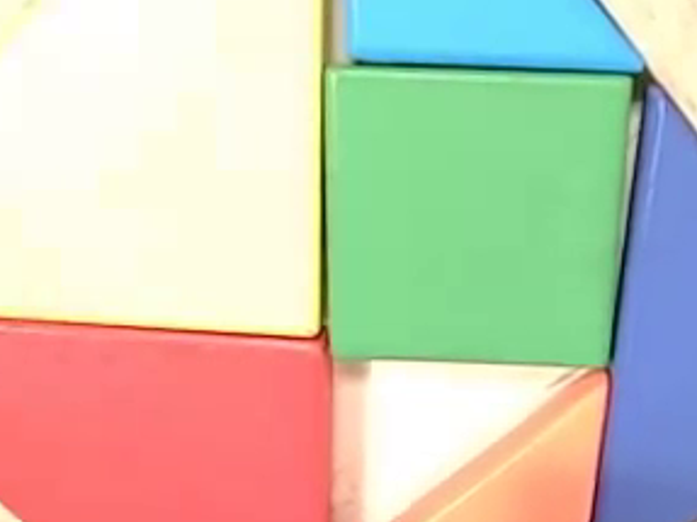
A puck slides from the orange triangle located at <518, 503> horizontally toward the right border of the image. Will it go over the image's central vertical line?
no
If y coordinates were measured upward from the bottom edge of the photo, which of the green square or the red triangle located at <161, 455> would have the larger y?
the green square
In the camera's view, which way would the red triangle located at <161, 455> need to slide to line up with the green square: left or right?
right
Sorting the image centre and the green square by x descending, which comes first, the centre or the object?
the object
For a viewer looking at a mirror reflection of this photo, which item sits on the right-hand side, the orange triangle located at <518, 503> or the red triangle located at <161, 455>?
the red triangle
